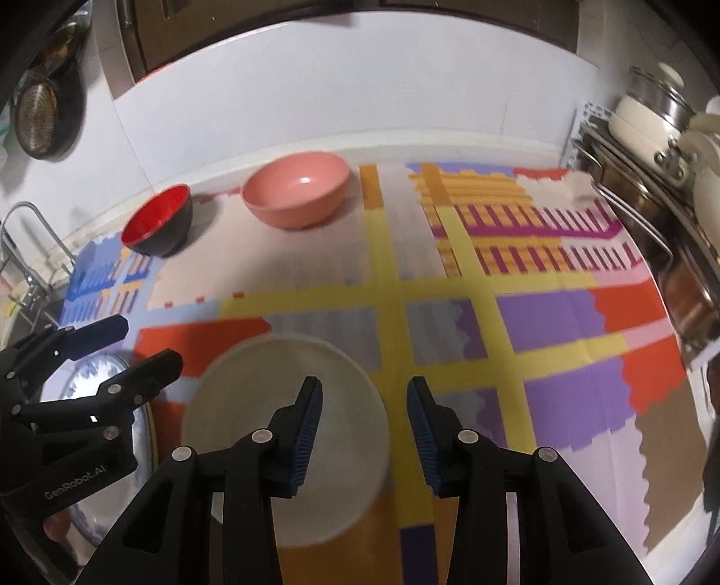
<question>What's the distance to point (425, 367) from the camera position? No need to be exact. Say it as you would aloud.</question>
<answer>eight inches</answer>
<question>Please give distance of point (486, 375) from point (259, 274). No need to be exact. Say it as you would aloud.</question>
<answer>nine inches</answer>
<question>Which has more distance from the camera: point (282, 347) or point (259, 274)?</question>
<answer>point (259, 274)</answer>
